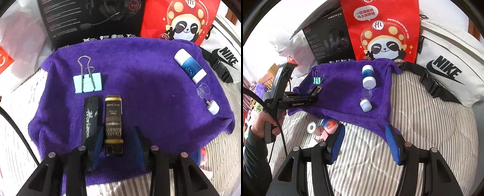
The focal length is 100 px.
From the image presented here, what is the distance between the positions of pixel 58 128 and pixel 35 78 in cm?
15.5

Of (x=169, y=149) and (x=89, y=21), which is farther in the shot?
(x=89, y=21)

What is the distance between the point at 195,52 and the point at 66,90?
29.9 cm

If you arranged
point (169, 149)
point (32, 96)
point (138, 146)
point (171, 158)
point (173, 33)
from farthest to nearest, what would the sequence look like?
point (173, 33), point (32, 96), point (169, 149), point (138, 146), point (171, 158)

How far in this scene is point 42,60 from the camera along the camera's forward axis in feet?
0.573

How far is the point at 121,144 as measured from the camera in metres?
0.110

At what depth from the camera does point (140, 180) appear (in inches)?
3.93

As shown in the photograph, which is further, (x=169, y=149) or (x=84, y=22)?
(x=84, y=22)

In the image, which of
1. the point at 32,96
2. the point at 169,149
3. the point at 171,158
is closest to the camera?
the point at 171,158

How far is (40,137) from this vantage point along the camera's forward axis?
8.3 centimetres

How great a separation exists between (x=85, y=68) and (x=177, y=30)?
23.4 cm

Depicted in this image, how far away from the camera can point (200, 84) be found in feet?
0.565

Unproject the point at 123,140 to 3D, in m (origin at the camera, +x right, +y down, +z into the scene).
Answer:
(0.003, 0.050, 0.113)

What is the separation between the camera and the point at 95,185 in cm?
9.3

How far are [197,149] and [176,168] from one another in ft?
0.316

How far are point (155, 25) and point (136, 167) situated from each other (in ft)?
0.868

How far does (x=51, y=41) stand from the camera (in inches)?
6.28

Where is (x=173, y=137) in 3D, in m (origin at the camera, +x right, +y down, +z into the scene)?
(0.077, 0.056, 0.123)

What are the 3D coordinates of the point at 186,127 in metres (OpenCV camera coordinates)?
(0.105, 0.045, 0.131)

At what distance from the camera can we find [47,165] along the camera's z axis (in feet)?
0.154

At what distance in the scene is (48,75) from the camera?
12.5cm

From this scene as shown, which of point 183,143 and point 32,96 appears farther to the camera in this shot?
point 32,96

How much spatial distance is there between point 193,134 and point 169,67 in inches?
5.33
